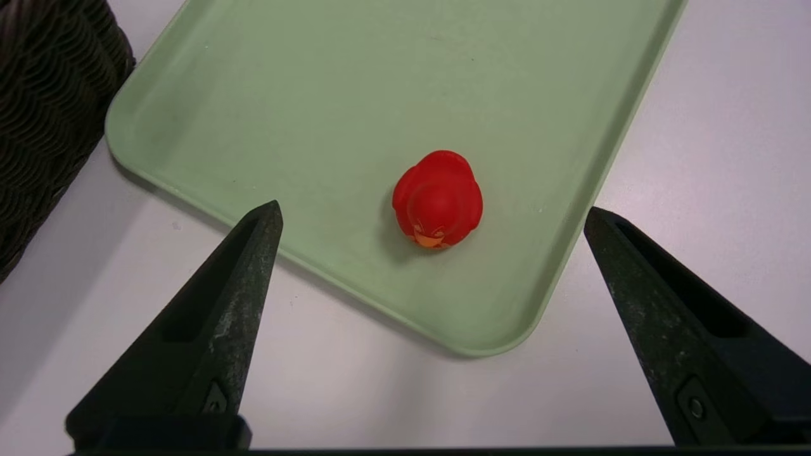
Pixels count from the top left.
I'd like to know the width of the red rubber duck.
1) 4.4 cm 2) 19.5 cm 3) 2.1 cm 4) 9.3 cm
1) 4.4 cm
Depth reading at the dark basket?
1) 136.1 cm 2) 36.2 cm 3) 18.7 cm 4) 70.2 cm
3) 18.7 cm
